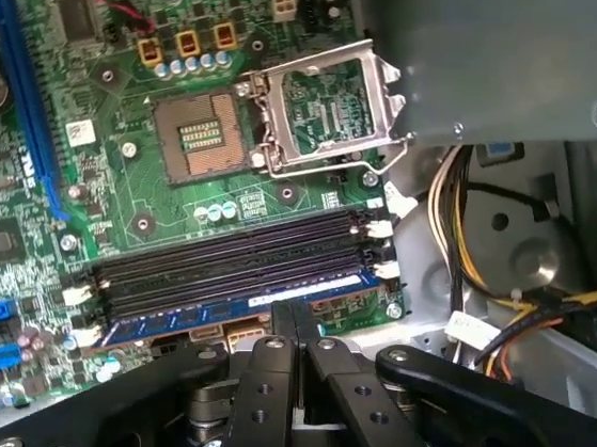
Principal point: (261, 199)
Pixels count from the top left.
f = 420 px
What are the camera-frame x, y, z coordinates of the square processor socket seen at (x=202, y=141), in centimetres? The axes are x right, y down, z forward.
(-3.0, -2.9, 21.2)
